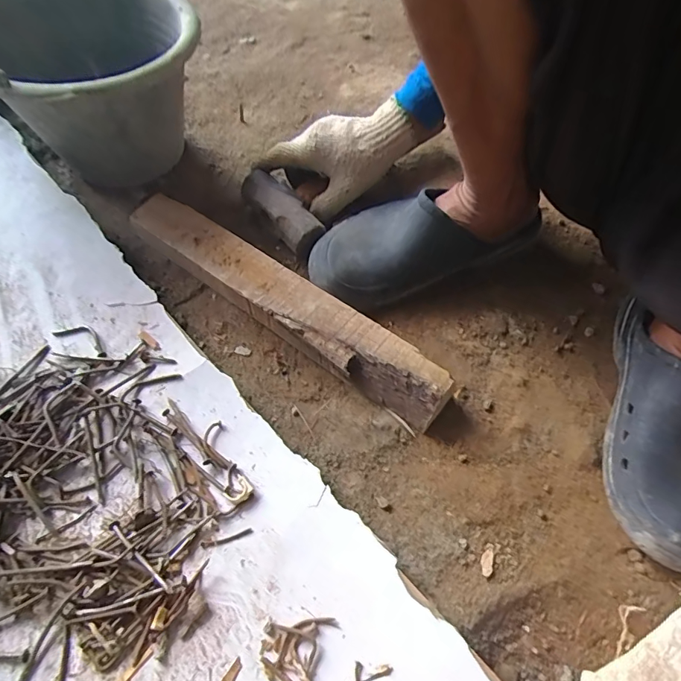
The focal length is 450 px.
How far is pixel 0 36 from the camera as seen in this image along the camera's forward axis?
0.550m

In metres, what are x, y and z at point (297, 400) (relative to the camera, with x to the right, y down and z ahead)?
(-0.040, 0.056, 0.423)

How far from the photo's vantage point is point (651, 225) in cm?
33.7

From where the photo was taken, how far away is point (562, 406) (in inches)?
17.07

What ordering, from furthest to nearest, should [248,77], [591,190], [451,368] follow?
[248,77] → [451,368] → [591,190]

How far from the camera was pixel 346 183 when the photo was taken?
1.683 ft

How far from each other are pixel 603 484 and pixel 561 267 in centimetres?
25.8

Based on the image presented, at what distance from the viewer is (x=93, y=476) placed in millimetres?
365

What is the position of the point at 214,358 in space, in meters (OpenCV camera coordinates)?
(-0.124, 0.018, 0.445)

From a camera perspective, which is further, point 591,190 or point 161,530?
point 591,190

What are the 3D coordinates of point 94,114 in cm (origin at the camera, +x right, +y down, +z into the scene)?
(-25.9, -23.8, 47.8)

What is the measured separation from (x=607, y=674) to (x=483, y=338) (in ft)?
0.918

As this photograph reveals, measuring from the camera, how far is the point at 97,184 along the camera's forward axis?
0.586 meters

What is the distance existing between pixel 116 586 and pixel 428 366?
0.950 feet

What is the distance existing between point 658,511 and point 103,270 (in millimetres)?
546

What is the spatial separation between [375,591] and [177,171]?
1.797 ft

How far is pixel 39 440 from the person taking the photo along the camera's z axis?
1.229 feet

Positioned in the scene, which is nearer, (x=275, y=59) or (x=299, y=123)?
(x=299, y=123)

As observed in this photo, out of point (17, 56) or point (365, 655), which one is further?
point (17, 56)

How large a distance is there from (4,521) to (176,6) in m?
0.556

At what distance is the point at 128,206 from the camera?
58.5 centimetres

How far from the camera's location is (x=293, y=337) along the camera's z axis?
43.7 centimetres

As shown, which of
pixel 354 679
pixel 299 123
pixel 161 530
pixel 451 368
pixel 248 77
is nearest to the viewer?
pixel 354 679
